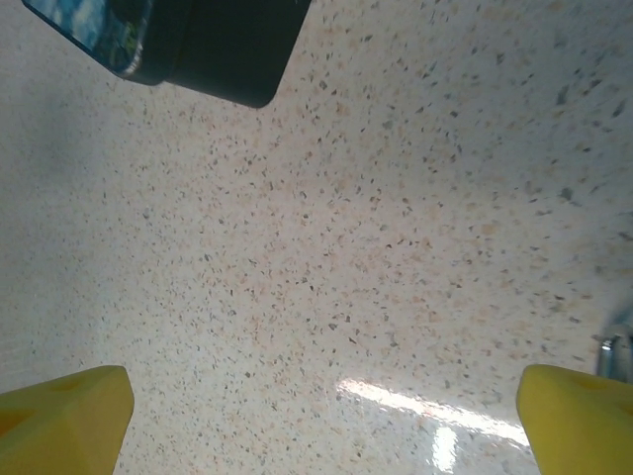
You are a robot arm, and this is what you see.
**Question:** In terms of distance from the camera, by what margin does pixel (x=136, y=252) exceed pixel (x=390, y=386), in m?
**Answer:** Roughly 0.119 meters.

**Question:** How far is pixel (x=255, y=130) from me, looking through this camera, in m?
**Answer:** Around 0.208 meters.

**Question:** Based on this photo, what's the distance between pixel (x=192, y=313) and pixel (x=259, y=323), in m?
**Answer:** ~0.061 meters

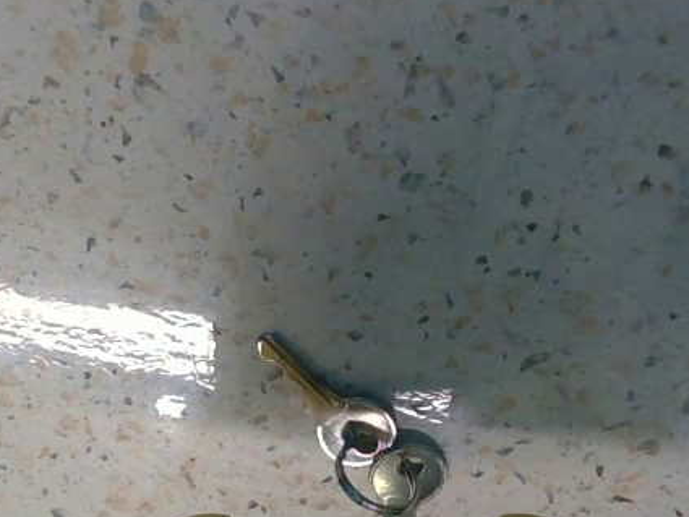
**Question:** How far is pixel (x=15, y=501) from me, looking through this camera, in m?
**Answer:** Around 0.122 meters.

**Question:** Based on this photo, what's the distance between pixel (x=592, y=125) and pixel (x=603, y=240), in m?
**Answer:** ~0.018 meters

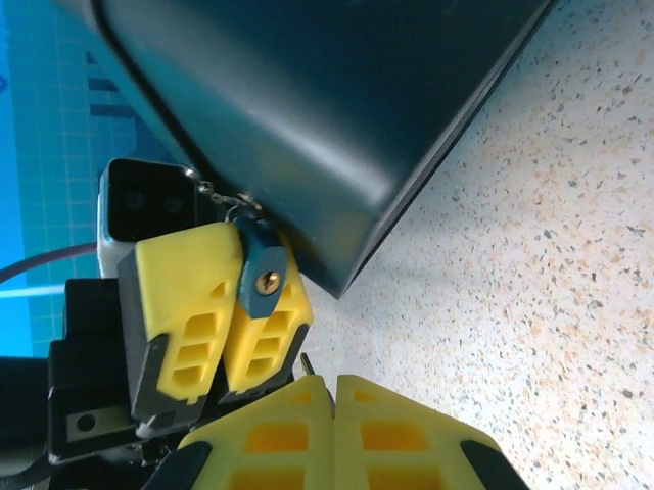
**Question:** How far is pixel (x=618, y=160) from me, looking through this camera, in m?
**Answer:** Around 0.158 meters.

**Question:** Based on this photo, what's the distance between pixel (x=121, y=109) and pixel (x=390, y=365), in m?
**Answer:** ~0.618 meters

